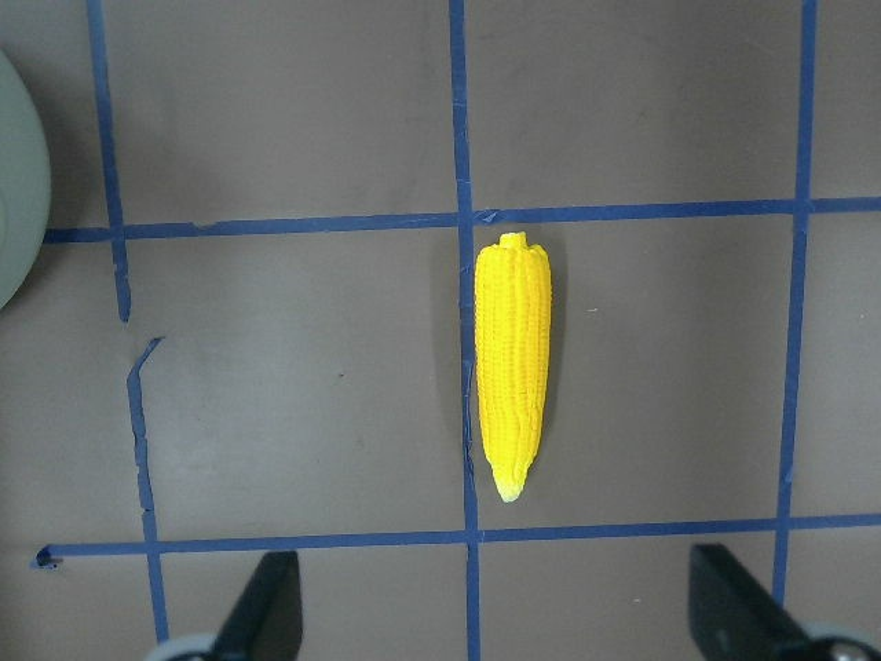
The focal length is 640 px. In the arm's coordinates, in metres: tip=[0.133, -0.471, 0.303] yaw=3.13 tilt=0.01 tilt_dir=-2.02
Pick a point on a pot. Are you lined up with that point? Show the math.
Pot: at (15, 165)
Spot straight below the gripper: (458, 367)
Gap right in the picture ≈ -0.282 m
Gap up in the picture ≈ 0.144 m
Picture right, in the arm's axes = (cos(yaw), sin(yaw)) = (cos(3.13), sin(3.13)) = (-1.000, 0.012)
Picture up, in the arm's axes = (-sin(yaw), cos(yaw)) = (-0.012, -1.000)
Move = gap right × picture right + gap up × picture up = -0.282 × (-1.000, 0.012) + 0.144 × (-0.012, -1.000) = (0.280, -0.147) m
New position = tip + move = (0.133, -0.471) + (0.280, -0.147) = (0.413, -0.618) m
Distance to move = √(0.280² + (-0.147)²) = 0.316 m
Lined up (within 0.02 m)? 0.316 ≥ 0.02, so no
